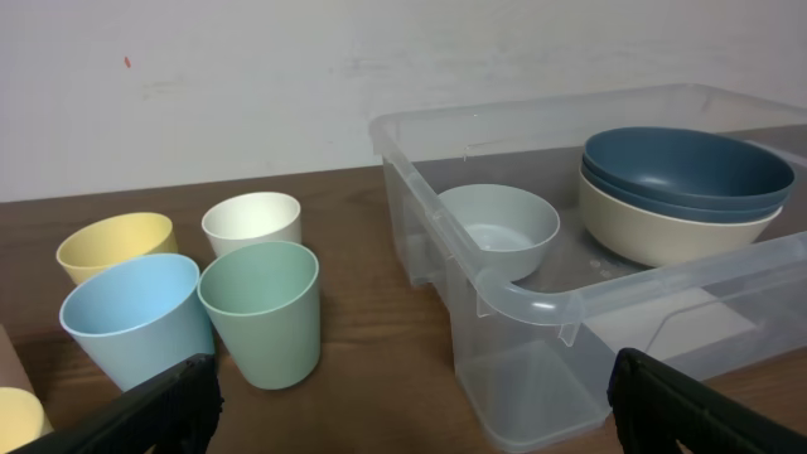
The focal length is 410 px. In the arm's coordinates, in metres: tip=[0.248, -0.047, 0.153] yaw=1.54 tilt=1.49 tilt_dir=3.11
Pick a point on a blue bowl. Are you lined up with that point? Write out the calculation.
Blue bowl: pixel (685, 168)
Going straight down, the gripper lands: below the image
Error right in the image ≈ 0.290 m
Error up in the image ≈ 0.330 m
Image right, in the arm's axes = (cos(yaw), sin(yaw)) = (cos(1.54), sin(1.54)) = (0.031, 1.000)
Image up, in the arm's axes = (-sin(yaw), cos(yaw)) = (-1.000, 0.031)
Move = error right · image right + error up · image up = 0.290 · (0.031, 1.000) + 0.330 · (-1.000, 0.031) = (-0.321, 0.300) m
Goal = tip + move = (0.248, -0.047) + (-0.321, 0.300) = (-0.073, 0.253) m
Length of the move = √((-0.321)² + 0.300²) = 0.439 m
Lined up (within 0.02 m)? 0.439 ≥ 0.02, so no
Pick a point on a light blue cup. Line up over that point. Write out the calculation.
Light blue cup: pixel (133, 336)
Going straight down, the gripper lands: below the image
Error right in the image ≈ -0.155 m
Error up in the image ≈ 0.102 m
Image right, in the arm's axes = (cos(yaw), sin(yaw)) = (cos(1.54), sin(1.54)) = (0.031, 1.000)
Image up, in the arm's axes = (-sin(yaw), cos(yaw)) = (-1.000, 0.031)
Move = error right · image right + error up · image up = -0.155 · (0.031, 1.000) + 0.102 · (-1.000, 0.031) = (-0.107, -0.152) m
Goal = tip + move = (0.248, -0.047) + (-0.107, -0.152) = (0.141, -0.199) m
Length of the move = √((-0.107)² + (-0.152)²) = 0.186 m
Already lined up (within 0.02 m)? 0.186 ≥ 0.02, so no
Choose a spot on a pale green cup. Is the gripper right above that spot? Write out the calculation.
Pale green cup: pixel (259, 283)
Going straight down, the gripper lands: below the image
Error right in the image ≈ -0.111 m
Error up in the image ≈ 0.179 m
Image right, in the arm's axes = (cos(yaw), sin(yaw)) = (cos(1.54), sin(1.54)) = (0.031, 1.000)
Image up, in the arm's axes = (-sin(yaw), cos(yaw)) = (-1.000, 0.031)
Move = error right · image right + error up · image up = -0.111 · (0.031, 1.000) + 0.179 · (-1.000, 0.031) = (-0.182, -0.105) m
Goal = tip + move = (0.248, -0.047) + (-0.182, -0.105) = (0.066, -0.152) m
Length of the move = √((-0.182)² + (-0.105)²) = 0.210 m
Lined up (within 0.02 m)? 0.210 ≥ 0.02, so no
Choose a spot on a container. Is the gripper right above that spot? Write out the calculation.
Container: pixel (710, 313)
Going straight down, the gripper lands: below the image
Error right in the image ≈ 0.164 m
Error up in the image ≈ 0.100 m
Image right, in the arm's axes = (cos(yaw), sin(yaw)) = (cos(1.54), sin(1.54)) = (0.031, 1.000)
Image up, in the arm's axes = (-sin(yaw), cos(yaw)) = (-1.000, 0.031)
Move = error right · image right + error up · image up = 0.164 · (0.031, 1.000) + 0.100 · (-1.000, 0.031) = (-0.095, 0.167) m
Goal = tip + move = (0.248, -0.047) + (-0.095, 0.167) = (0.153, 0.120) m
Length of the move = √((-0.095)² + 0.167²) = 0.192 m
Lined up (within 0.02 m)? 0.192 ≥ 0.02, so no
